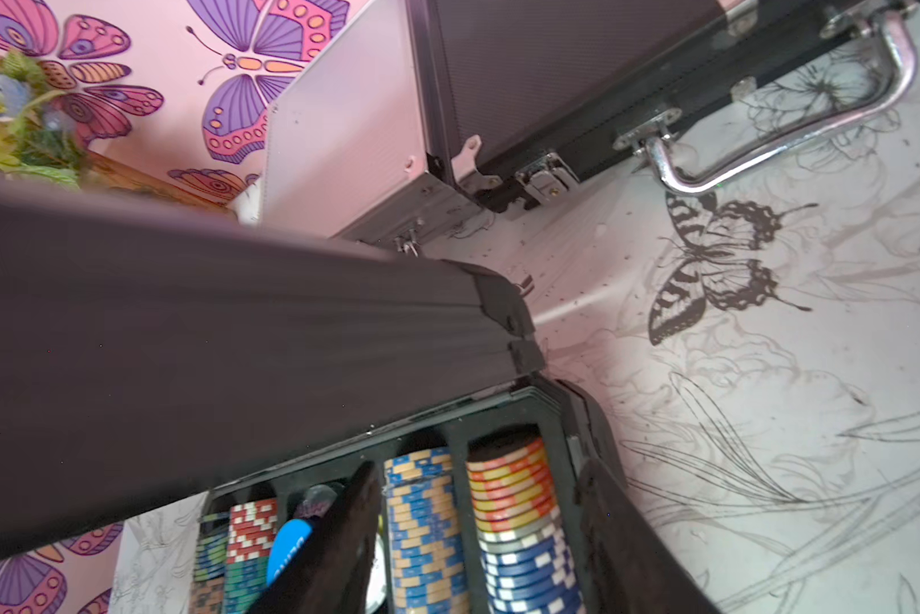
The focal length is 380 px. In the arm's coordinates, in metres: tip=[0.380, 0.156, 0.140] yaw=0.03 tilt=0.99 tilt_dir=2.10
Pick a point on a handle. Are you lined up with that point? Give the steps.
Handle: at (889, 24)
Where the gripper would land if lowered straight down: (632, 454)
Offset right in the picture: about 0.131 m
Offset up in the picture: about 0.157 m
Picture right, in the arm's axes = (cos(yaw), sin(yaw)) = (cos(0.03), sin(0.03)) = (1.000, 0.030)
Picture up, in the arm's axes = (-sin(yaw), cos(yaw)) = (-0.030, 1.000)
Move = offset right * picture right + offset up * picture up = 0.131 * (1.000, 0.030) + 0.157 * (-0.030, 1.000) = (0.126, 0.161) m
Target = tip + move = (0.380, 0.156) + (0.126, 0.161) = (0.506, 0.317) m
Length of the move = sqrt(0.126^2 + 0.161^2) = 0.204 m
Lined up (within 0.02 m)? 0.204 >= 0.02, so no
